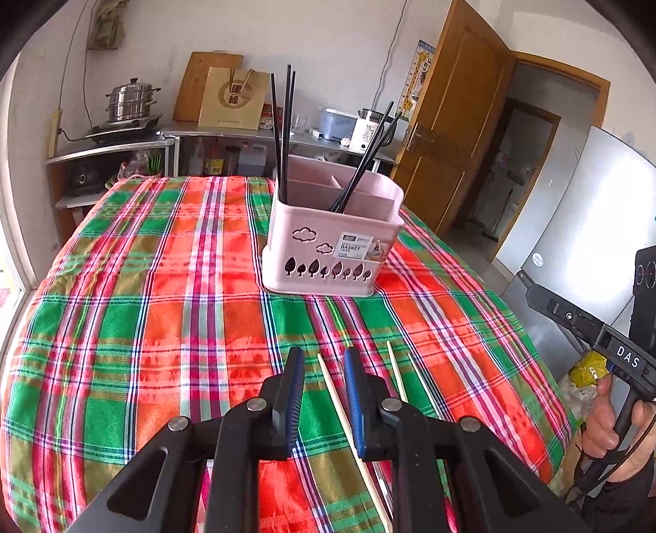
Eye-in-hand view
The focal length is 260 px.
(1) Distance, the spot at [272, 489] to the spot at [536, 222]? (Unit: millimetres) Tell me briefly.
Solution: The Euclidean distance from the spot at [272, 489] to the spot at [536, 222] measures 3028 mm.
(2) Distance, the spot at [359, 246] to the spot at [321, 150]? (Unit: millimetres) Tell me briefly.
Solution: The Euclidean distance from the spot at [359, 246] to the spot at [321, 150] measures 1309 mm.
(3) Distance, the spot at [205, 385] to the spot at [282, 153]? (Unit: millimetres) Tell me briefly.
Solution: The Euclidean distance from the spot at [205, 385] to the spot at [282, 153] measures 219 mm.
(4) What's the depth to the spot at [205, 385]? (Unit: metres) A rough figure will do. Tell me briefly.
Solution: The camera is separated from the spot at [205, 385] by 0.18 m.
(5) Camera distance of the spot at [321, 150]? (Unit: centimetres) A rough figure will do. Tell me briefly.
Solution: The spot at [321, 150] appears at a camera distance of 142 cm.
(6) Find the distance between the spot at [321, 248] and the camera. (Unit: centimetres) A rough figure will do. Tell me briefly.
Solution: Relative to the camera, the spot at [321, 248] sits at a depth of 28 cm.
